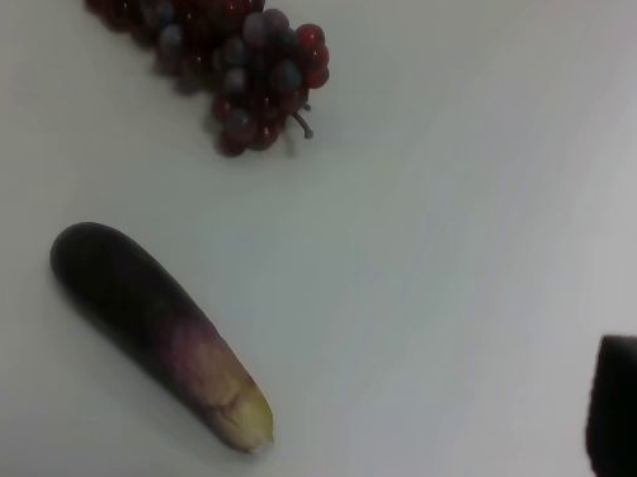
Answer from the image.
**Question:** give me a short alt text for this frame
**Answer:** Eggplant and dark red grapes on a pale surface.

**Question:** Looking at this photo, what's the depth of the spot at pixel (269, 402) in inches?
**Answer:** 15.4 inches

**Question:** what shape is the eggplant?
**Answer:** long, rounded cylinder

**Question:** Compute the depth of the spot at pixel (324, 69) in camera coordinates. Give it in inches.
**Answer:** 17.5 inches

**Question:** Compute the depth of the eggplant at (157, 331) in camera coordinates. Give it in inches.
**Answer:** 15.0 inches

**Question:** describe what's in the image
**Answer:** A dark purple eggplant with a paler end lies on a plain whitish surface below a bunch of dark red grapes, with a black shape at the right edge.

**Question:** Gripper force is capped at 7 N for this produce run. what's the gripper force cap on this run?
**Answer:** 7 N

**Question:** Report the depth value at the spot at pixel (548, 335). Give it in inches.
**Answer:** 16.1 inches

